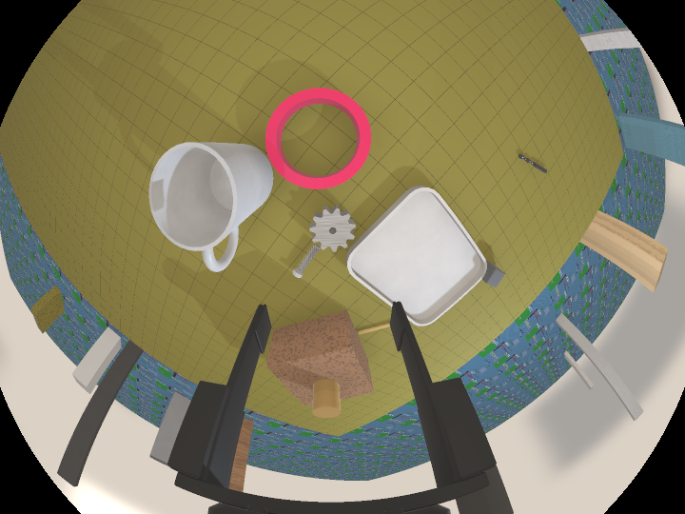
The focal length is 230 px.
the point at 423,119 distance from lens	20.0 cm
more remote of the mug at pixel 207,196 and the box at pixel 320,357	the box
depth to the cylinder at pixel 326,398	23.5 cm
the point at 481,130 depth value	20.4 cm
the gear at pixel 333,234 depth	23.3 cm
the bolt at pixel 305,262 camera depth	25.3 cm
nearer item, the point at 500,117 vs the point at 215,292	the point at 500,117
